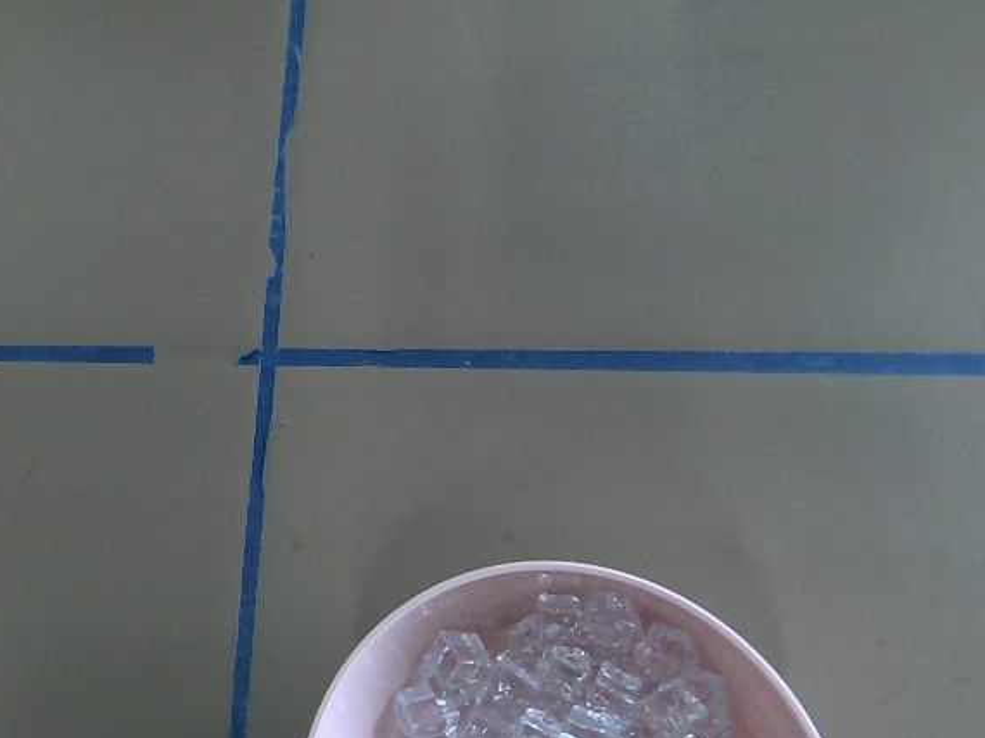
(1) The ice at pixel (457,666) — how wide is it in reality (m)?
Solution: Probably around 0.029m.
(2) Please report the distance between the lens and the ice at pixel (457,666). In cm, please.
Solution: Close to 36.2cm.
